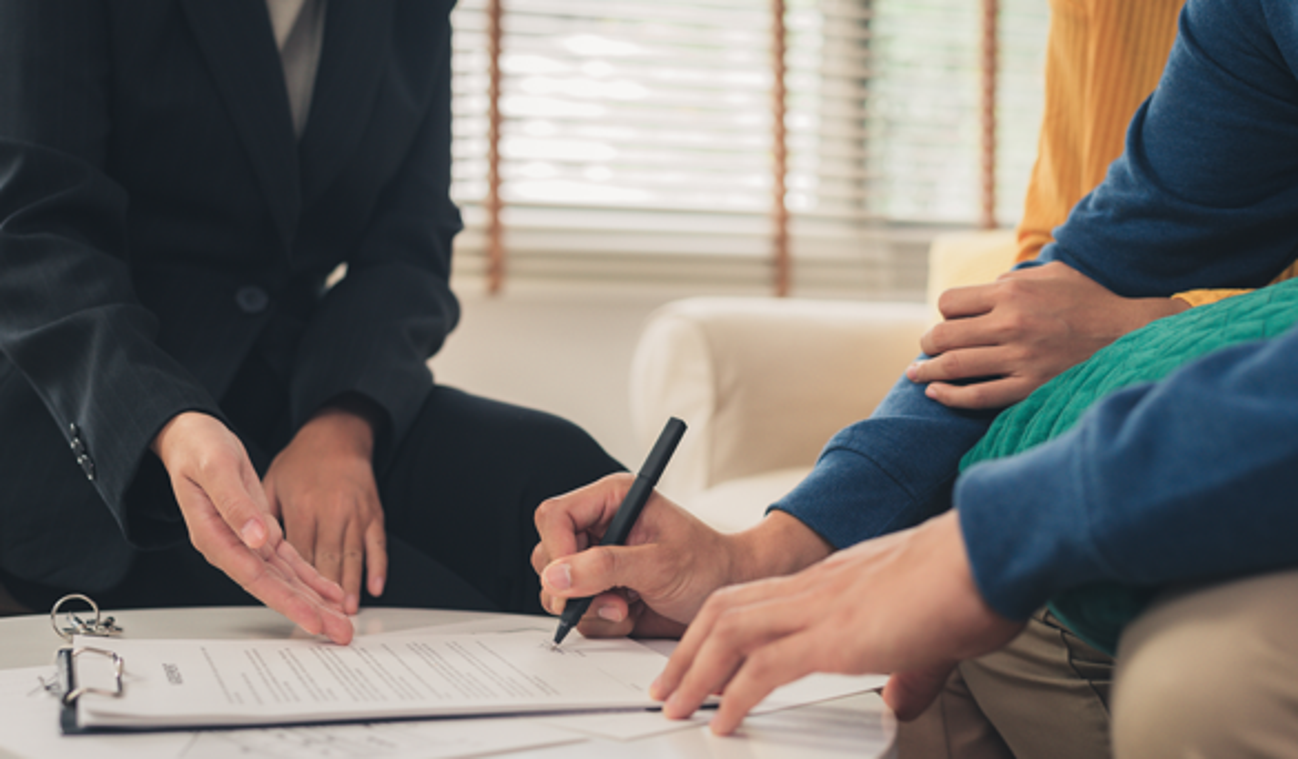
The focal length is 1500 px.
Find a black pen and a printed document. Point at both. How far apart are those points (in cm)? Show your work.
Black pen: at (629, 511), depth ≈ 84.8 cm
Printed document: at (362, 680), depth ≈ 73.6 cm
Offset in the image plane ≈ 14.9 cm
Depth offset = 84.8 − 73.6 = 11.2 cm
Straight-line distance = √(offset in the image plane² + depth offset²) = √(14.9² + 11.2²) = 18.6 cm
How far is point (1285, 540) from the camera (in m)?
0.609
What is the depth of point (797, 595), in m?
0.693
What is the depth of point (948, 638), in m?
0.654
